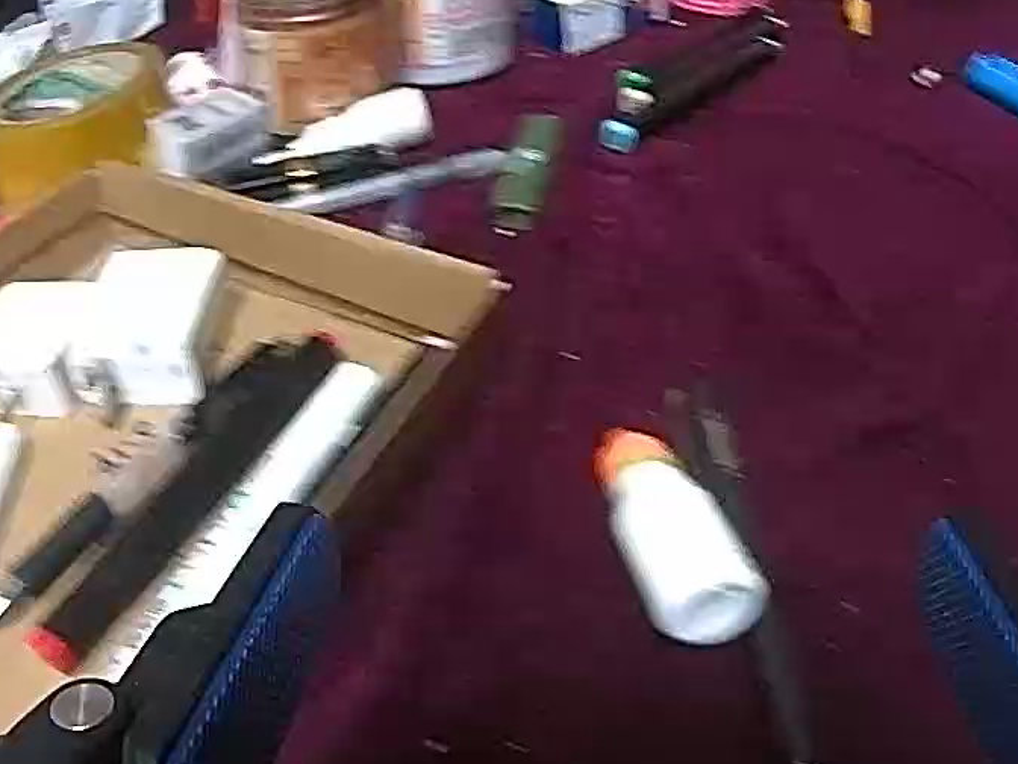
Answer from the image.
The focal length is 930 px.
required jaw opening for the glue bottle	3 cm
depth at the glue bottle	22 cm
